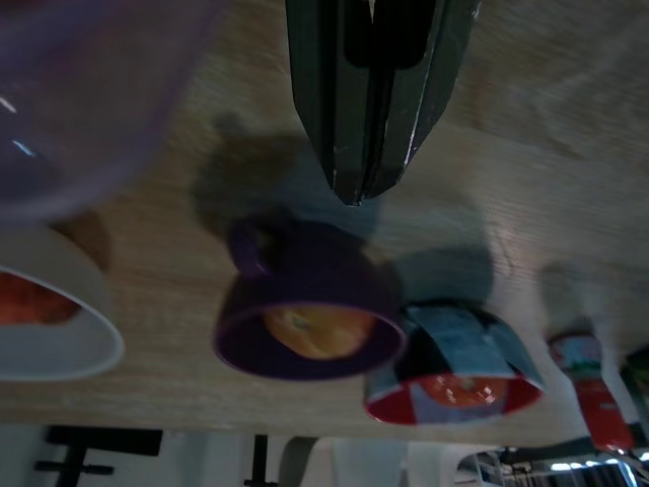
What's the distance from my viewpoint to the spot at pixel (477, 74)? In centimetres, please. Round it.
It's about 17 cm away.
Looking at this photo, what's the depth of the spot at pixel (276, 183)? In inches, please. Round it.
9 in, roughly.
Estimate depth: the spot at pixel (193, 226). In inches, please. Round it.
Depth: 10 in.
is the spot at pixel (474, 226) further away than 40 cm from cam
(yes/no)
No
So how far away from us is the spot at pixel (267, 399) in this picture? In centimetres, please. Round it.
The camera is 52 cm from the spot at pixel (267, 399).
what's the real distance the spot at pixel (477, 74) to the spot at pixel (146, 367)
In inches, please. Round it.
That's roughly 16 in.
